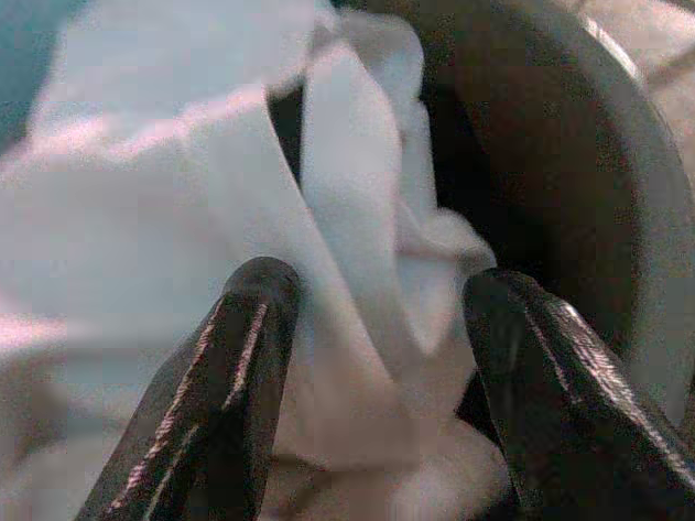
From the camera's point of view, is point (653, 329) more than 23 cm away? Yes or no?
No
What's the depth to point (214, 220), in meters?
Close to 0.103 m.
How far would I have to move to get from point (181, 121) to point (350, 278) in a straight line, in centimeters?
Close to 5.5 cm.
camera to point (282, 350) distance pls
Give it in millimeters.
That's 80 mm.
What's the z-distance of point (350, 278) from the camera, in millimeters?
100 mm.
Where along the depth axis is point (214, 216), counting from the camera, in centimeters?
That's 10.3 cm.
